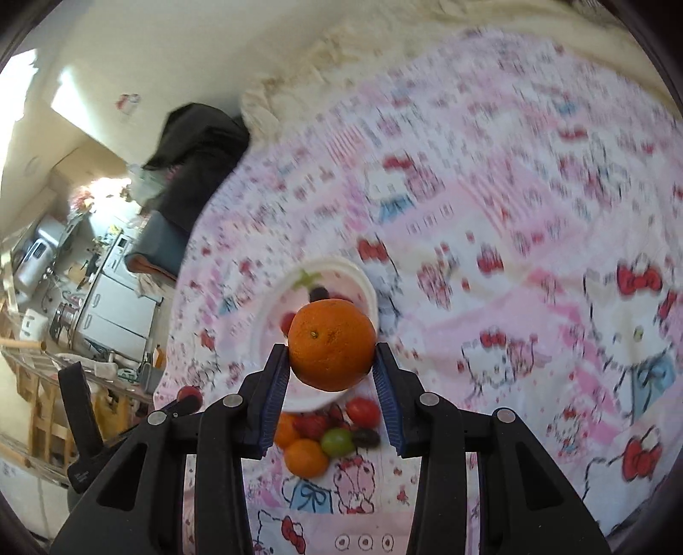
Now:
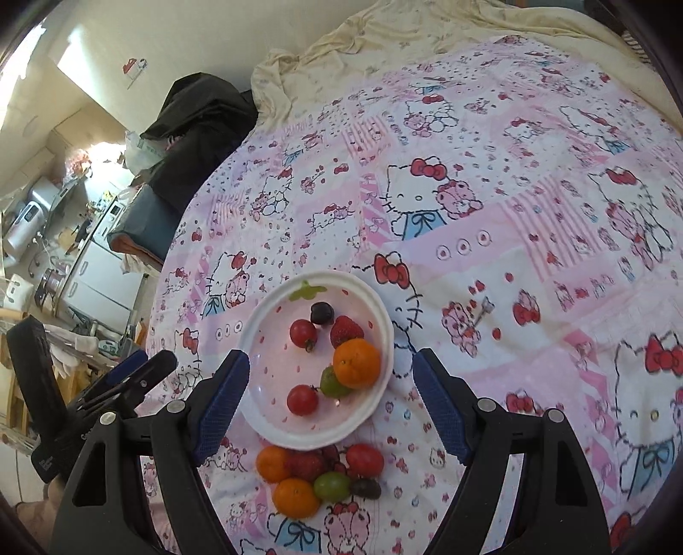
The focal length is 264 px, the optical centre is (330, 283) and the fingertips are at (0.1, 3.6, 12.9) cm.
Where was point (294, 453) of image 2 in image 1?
[302, 417]
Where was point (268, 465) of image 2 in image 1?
[280, 432]
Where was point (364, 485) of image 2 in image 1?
[365, 434]
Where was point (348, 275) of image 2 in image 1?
[338, 260]
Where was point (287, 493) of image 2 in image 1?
[298, 453]
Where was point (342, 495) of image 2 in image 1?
[347, 450]
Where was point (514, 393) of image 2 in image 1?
[487, 330]
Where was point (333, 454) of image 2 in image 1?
[337, 414]
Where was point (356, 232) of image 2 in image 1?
[342, 224]
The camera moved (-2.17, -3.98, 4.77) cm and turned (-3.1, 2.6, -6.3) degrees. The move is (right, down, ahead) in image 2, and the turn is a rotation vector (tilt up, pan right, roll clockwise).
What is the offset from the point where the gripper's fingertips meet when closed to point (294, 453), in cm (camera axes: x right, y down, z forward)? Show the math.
In image 1: (302, 417)
Lens distortion: too large to triangulate
Estimated depth ≈ 21.5 cm
Right of the camera ≈ -3.5 cm
Down from the camera ≈ 16.4 cm
Offset = (right, down, depth) - fingertips = (-3.5, 16.4, 21.5) - (0.1, 3.6, 12.9) = (-3.6, 12.8, 8.6) cm
If I closed now, would that point be between the fingertips? no
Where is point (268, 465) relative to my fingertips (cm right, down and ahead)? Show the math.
In image 1: (280, 432)
Lens distortion: too large to triangulate
Estimated depth ≈ 20.8 cm
Right of the camera ≈ -6.1 cm
Down from the camera ≈ 17.9 cm
Offset = (right, down, depth) - fingertips = (-6.1, 17.9, 20.8) - (0.1, 3.6, 12.9) = (-6.2, 14.3, 7.9) cm
If I closed now, would that point be between the fingertips? no
